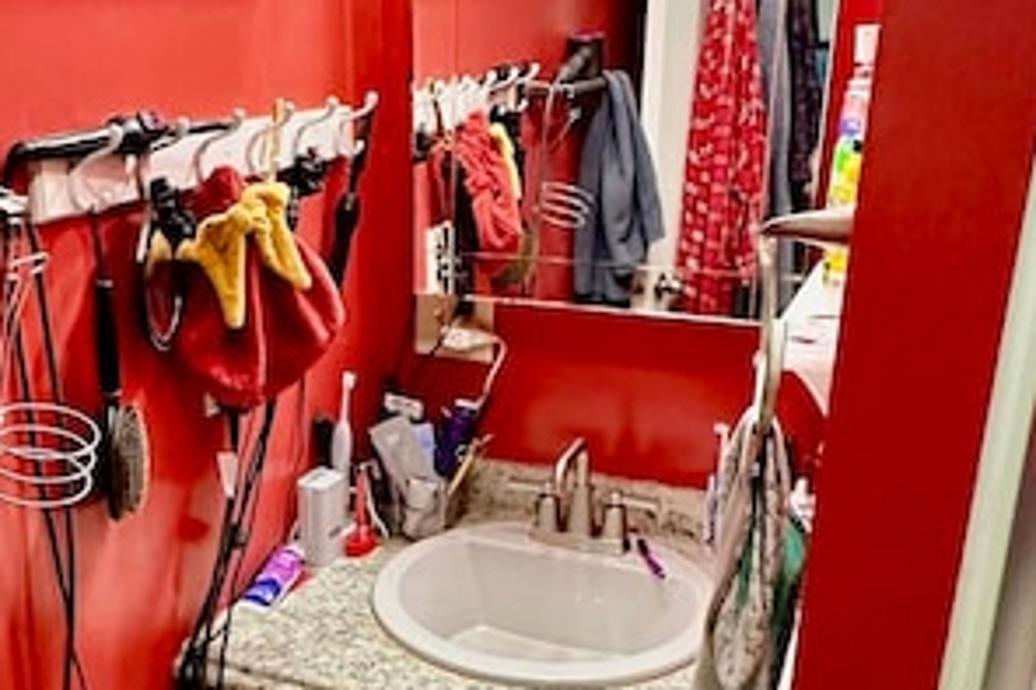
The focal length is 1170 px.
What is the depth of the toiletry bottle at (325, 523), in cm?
189.7
